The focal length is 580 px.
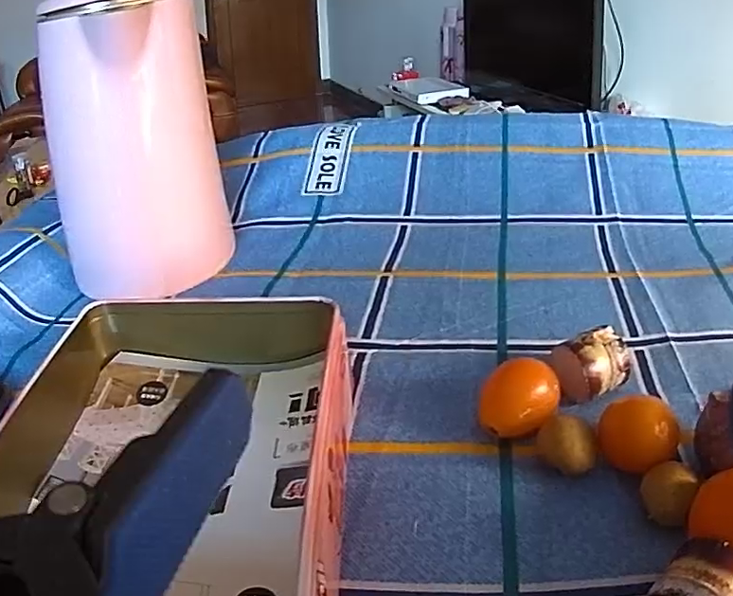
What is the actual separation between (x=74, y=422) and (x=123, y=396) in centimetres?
3.4

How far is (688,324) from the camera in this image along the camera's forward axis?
12.16 inches

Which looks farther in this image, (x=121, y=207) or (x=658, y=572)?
(x=121, y=207)

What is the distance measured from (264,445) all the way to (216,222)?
0.210 metres

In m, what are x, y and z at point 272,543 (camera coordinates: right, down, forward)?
(-0.042, 0.100, 0.220)

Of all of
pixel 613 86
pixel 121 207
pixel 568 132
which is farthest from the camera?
pixel 613 86

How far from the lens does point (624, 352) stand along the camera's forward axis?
0.262 meters

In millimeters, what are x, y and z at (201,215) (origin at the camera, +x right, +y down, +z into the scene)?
(-122, -56, 409)

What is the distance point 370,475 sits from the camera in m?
0.252

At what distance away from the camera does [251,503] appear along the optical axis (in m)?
0.240

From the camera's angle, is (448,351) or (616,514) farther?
(448,351)

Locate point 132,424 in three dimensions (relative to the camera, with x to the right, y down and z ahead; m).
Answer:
(-0.126, 0.069, 0.286)

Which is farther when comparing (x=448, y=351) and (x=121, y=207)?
(x=121, y=207)

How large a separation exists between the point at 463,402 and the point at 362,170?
272 mm

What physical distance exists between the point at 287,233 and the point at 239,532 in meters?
0.284

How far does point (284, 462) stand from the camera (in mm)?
258

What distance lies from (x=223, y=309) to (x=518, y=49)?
6.093ft

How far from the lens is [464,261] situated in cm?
40.4

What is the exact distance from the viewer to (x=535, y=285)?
0.367m

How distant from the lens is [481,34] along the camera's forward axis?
2012 mm

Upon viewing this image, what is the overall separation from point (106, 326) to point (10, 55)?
13.835 ft

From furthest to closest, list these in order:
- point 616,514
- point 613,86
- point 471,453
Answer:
point 613,86 → point 471,453 → point 616,514

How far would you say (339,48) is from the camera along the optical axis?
4024 mm
